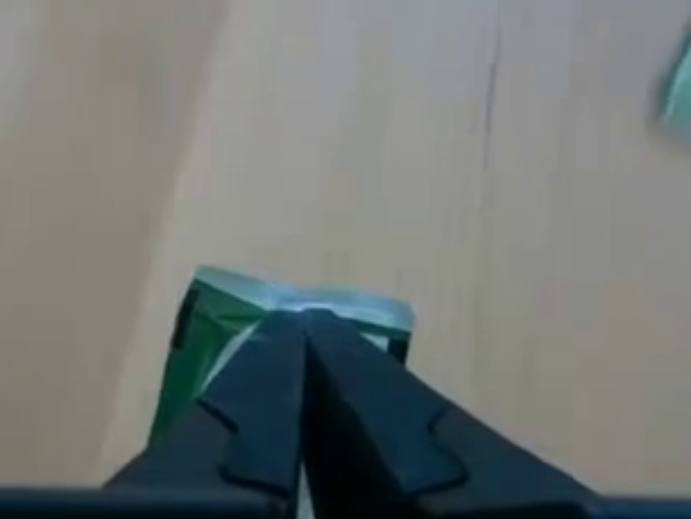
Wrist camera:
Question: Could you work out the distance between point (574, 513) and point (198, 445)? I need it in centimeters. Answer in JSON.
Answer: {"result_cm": 3.7}

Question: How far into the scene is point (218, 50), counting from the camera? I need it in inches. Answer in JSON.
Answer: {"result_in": 8.1}

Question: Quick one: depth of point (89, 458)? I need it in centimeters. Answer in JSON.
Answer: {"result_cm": 16.8}

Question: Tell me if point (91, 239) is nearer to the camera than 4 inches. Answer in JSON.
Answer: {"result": false}

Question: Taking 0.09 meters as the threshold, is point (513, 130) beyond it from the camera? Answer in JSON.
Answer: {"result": true}

